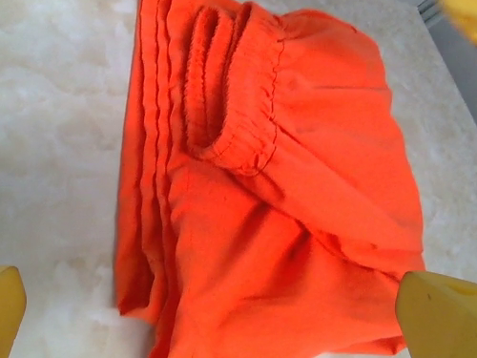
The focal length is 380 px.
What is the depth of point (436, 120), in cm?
53.5
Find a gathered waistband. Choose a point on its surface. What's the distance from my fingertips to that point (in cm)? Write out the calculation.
Where the fingertips would meet: pixel (210, 288), depth ≈ 9.4 cm
Gathered waistband: pixel (238, 111), depth ≈ 26.3 cm
Ahead = object depth - fingertip depth = 26.3 - 9.4 = 16.9 cm
Right of the fingertips ≈ 2.1 cm
Down from the fingertips ≈ -6.2 cm
Straight-line distance = sqrt(ahead^2 + right^2 + down^2) = sqrt(16.9^2 + 2.1^2 + (-6.2)^2) = 18.1 cm
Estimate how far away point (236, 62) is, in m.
0.288
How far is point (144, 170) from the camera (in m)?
0.246
